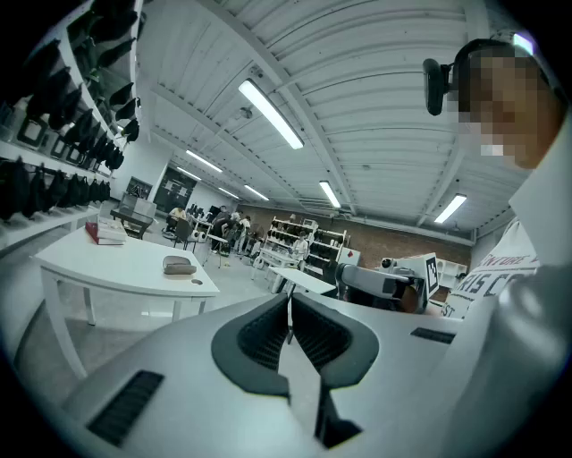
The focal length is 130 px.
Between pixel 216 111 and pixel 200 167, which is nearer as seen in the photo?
pixel 216 111

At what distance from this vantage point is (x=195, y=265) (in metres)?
0.777

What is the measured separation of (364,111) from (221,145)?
3337mm

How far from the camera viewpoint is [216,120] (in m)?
2.140

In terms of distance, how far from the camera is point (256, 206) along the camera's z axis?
16.798 ft

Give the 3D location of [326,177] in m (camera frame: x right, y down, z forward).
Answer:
(0.975, -1.218, 3.135)

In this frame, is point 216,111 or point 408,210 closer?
point 216,111

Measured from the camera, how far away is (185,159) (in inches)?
158.55

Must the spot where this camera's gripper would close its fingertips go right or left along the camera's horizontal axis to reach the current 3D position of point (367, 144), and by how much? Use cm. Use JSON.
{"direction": "right", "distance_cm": 124.7}

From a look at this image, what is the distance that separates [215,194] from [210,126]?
109.71 inches

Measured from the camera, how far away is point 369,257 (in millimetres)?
3628

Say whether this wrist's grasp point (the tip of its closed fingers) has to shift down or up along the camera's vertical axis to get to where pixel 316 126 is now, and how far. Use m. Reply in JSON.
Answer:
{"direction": "up", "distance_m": 1.496}

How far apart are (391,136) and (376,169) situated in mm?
828

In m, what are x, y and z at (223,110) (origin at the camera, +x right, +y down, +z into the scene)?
(-1.141, -2.114, 1.856)

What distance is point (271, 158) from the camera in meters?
3.144

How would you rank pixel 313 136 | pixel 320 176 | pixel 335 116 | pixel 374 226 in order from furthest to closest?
pixel 374 226, pixel 320 176, pixel 313 136, pixel 335 116

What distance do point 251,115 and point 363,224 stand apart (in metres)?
4.085

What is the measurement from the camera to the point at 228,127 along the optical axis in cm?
231.8

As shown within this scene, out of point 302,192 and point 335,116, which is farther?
point 302,192

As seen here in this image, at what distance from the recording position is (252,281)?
2951mm

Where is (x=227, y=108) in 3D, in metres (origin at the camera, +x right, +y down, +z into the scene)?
(-1.047, -2.087, 1.806)

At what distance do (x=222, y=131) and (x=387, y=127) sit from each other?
301.2cm

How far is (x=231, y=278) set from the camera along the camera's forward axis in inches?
104.54

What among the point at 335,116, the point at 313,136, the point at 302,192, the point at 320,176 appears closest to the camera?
the point at 335,116

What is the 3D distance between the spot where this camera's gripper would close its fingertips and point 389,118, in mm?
2157

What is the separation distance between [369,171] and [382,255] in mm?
2570

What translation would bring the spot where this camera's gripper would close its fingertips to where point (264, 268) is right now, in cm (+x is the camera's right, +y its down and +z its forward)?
(-75.2, 130.8, 414.0)
